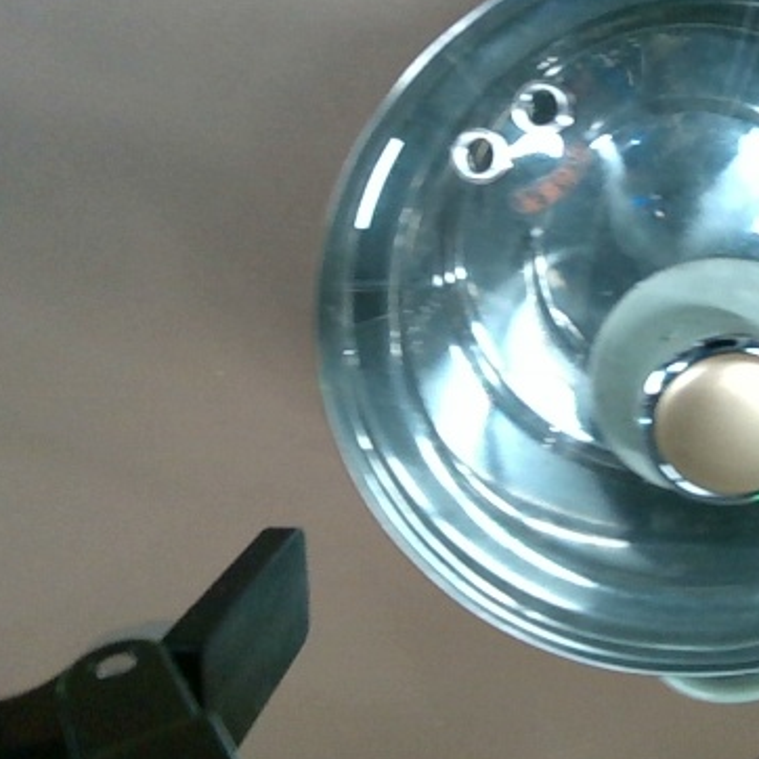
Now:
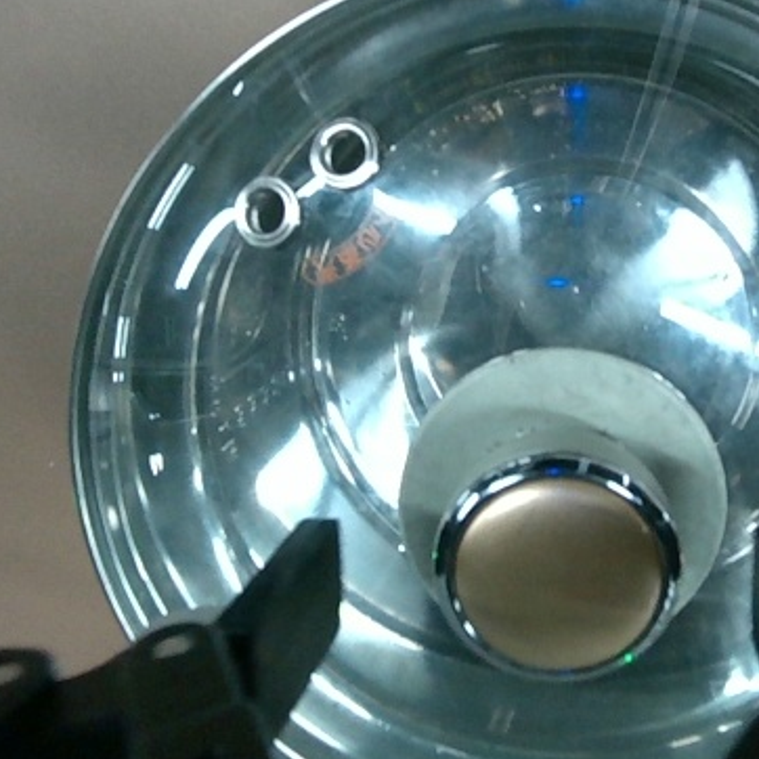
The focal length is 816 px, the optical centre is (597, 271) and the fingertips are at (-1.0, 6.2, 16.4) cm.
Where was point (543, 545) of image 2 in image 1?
[721, 403]
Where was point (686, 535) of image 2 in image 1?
out of view
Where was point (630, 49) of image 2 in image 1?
[735, 4]
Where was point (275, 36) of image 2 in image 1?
[479, 11]
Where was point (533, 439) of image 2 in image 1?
[703, 327]
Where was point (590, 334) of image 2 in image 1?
[698, 248]
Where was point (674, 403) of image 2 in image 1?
out of view
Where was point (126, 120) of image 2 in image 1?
[275, 72]
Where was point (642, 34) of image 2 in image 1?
out of view
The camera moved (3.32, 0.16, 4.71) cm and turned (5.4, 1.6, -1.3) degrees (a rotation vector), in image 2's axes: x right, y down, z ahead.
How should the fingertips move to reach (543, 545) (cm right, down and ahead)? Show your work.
In image 1: (721, 403)
Lens distortion: small
Without the rotation = (721, 403) rotated by (-5.4, -1.6, 1.3) degrees = (696, 485)
Disparity in x = 696 − 543 = 153 px
Pixels from centre = 696 − 597 = 99 px
Depth = (focal length × move right − pixels from centre × move ahead) ÷ disparity = (816 × 3.32 − 99 × 4.71) ÷ 153 = (2709.12 − 466.29) ÷ 153 = 2242.83 ÷ 153 = 14.7 cm
Right of the camera = (x − centre x) × depth ÷ focal length = (543 − 597) × 14.7 ÷ 816 = -1.0 cm
Down from the camera = (y − centre y) × depth ÷ focal length = (545 − 271) × 14.7 ÷ 816 = 4.9 cm
Offset = (right, down, depth) − fingertips = (-1.0, 4.9, 14.7) − (-1.0, 6.2, 16.4) = (0.0, -1.3, -1.7) cm
Between the fingers? maybe
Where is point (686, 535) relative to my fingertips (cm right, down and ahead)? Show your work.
In image 1: out of view, so can't triangulate
Depth ≈ 16.3 cm
Right of the camera = (x − centre x) × depth ÷ focal length = (686 − 597) × 16.3 ÷ 816 = 1.8 cm
Down from the camera = (y − centre y) × depth ÷ focal length = (535 − 271) × 16.3 ÷ 816 = 5.3 cm
Offset = (right, down, depth) − fingertips = (1.8, 5.3, 16.3) − (-1.0, 6.2, 16.4) = (2.8, -0.9, -0.1) cm
Between the fingers? maybe
